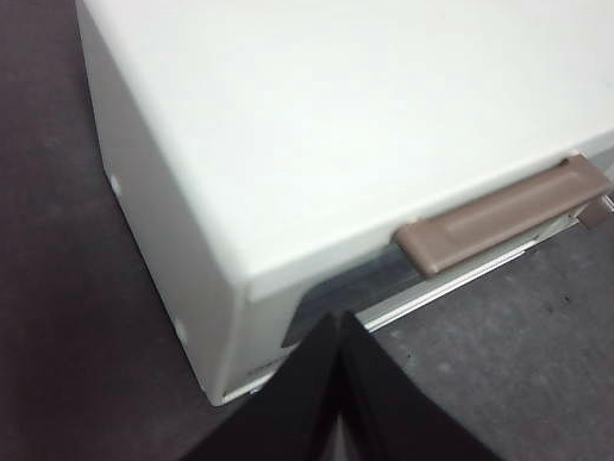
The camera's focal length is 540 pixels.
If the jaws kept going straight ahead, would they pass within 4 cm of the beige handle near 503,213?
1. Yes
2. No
2.
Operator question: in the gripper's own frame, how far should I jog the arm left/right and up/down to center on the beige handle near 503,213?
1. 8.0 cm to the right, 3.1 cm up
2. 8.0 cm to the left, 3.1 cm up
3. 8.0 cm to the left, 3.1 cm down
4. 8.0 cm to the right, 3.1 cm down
4.
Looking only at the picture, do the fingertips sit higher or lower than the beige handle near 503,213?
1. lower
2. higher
1.
